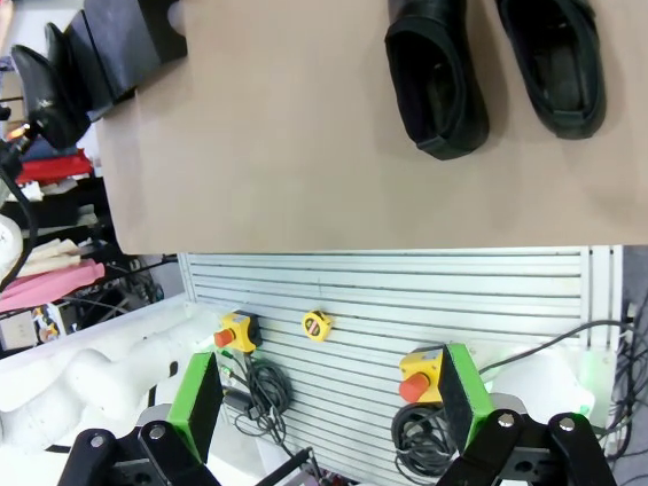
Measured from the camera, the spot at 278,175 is 23.8 inches away.
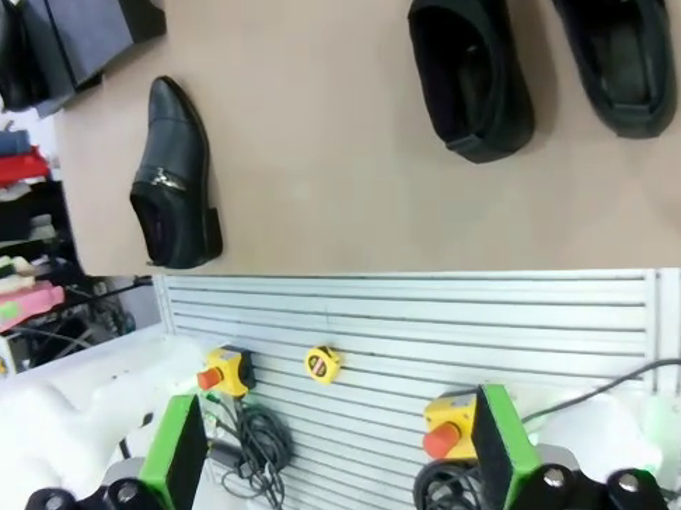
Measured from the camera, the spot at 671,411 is 18.8 inches away.
